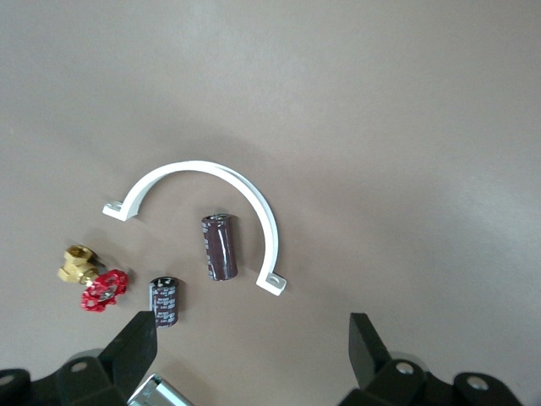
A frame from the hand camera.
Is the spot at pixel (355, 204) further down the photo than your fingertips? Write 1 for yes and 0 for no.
0
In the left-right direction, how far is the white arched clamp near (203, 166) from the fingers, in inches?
Left: 2.2 inches
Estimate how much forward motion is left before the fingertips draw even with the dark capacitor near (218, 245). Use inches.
6.1 inches
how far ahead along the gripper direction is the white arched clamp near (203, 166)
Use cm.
15.3 centimetres
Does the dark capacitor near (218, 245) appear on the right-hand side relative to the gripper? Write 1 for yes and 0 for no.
0
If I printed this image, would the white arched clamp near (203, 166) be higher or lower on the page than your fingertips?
Higher
